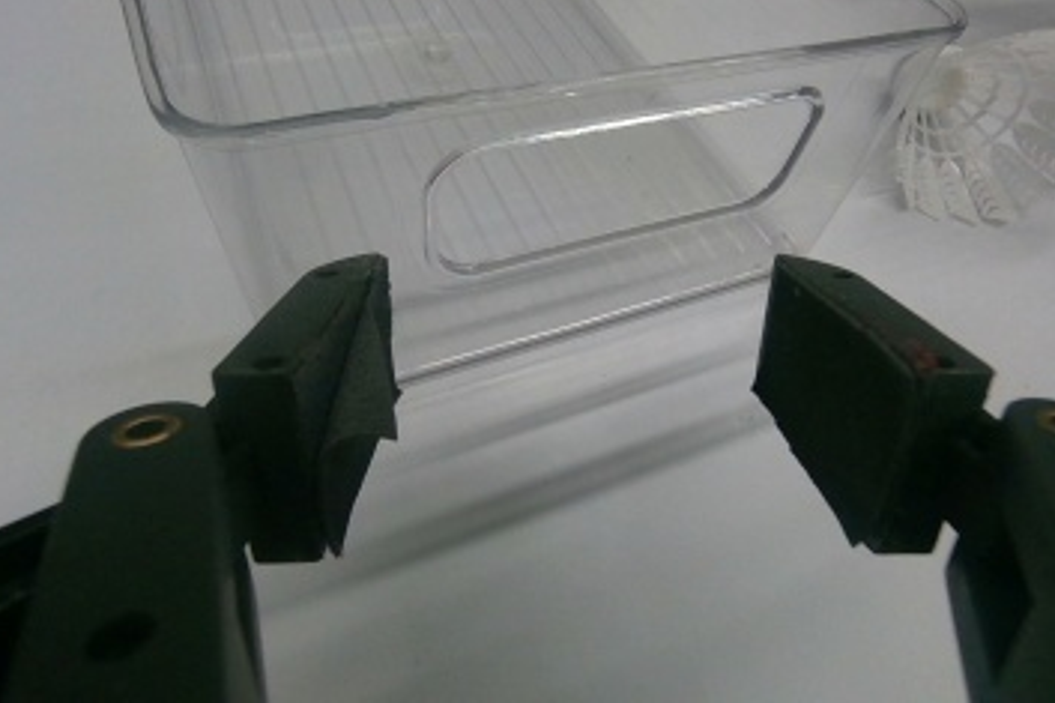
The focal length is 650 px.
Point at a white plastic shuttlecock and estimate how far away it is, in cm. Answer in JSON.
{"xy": [1011, 118], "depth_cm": 22.6}
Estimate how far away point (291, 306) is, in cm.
8.6
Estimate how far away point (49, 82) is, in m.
0.207
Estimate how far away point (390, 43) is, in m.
0.241
